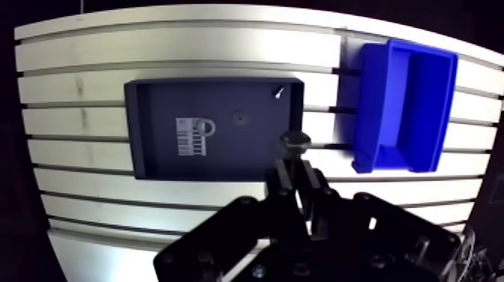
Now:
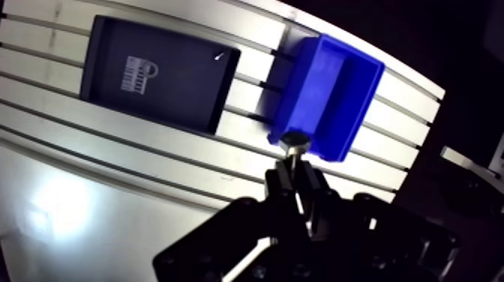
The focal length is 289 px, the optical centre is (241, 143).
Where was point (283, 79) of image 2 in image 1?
[352, 98]
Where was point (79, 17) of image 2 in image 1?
[106, 89]
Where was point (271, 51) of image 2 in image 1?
[332, 70]
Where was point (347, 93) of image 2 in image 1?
[422, 94]
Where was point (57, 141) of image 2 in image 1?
[123, 222]
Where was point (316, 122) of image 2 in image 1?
[397, 134]
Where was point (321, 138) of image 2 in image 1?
[405, 150]
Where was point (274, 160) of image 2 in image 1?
[362, 184]
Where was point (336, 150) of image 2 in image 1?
[426, 159]
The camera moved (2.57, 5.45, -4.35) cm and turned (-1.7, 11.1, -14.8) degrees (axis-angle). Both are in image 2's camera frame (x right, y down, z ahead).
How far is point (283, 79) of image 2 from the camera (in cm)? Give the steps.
Same point in image 1: (352, 98)
Lens distortion: too large to triangulate
Estimated depth: about 41.3 cm
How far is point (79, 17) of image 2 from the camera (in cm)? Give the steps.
Same point in image 1: (106, 89)
Lens distortion: too large to triangulate
Estimated depth: about 34.7 cm
